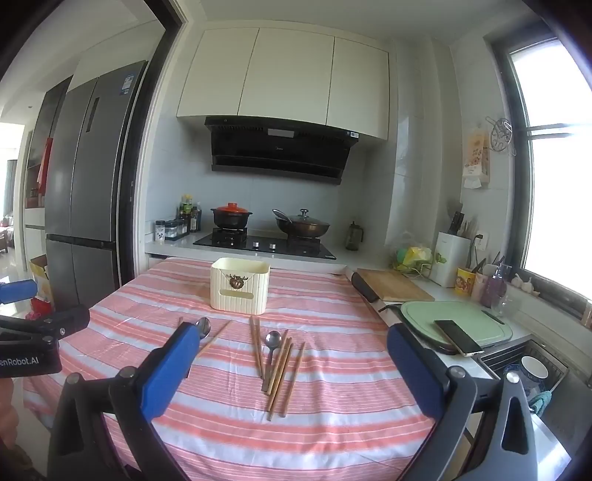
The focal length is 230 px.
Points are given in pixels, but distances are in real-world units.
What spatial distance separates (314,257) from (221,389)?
892 mm

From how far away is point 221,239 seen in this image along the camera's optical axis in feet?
4.070

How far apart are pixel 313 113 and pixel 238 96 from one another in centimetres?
44.6

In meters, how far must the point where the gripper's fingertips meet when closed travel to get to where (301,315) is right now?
0.537

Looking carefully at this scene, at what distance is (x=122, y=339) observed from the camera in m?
0.380

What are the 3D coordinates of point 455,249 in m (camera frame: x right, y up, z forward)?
(0.748, 0.027, 0.849)

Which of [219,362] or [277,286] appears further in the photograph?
[277,286]

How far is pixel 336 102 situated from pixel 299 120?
25.6 centimetres

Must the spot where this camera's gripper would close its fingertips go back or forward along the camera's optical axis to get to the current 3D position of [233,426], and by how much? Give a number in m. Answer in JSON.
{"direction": "forward", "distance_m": 0.130}

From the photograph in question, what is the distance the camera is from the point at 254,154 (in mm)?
1336

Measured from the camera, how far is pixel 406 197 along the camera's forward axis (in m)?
1.110

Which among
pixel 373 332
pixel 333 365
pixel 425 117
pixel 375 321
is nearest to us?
pixel 333 365

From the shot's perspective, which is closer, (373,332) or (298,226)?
(373,332)

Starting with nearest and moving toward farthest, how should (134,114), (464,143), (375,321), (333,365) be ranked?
1. (333,365)
2. (375,321)
3. (134,114)
4. (464,143)

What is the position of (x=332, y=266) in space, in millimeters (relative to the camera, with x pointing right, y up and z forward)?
(190, -53, 1078)

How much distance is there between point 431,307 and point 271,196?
1.253 meters

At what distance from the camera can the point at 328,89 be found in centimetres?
105.3

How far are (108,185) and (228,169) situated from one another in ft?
2.646

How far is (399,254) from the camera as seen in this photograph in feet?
3.428

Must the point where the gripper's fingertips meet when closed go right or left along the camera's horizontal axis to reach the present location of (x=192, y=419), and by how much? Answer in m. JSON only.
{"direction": "left", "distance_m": 0.151}

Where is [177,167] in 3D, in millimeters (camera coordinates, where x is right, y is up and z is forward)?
(-732, 565, 1244)

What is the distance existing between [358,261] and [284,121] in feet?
2.887

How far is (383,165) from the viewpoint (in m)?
1.218

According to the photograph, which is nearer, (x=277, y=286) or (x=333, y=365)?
(x=333, y=365)

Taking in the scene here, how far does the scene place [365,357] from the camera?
47.3cm

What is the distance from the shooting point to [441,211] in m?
0.964

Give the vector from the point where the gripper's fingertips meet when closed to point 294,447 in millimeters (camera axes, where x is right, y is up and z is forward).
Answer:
(2, -234, 107)
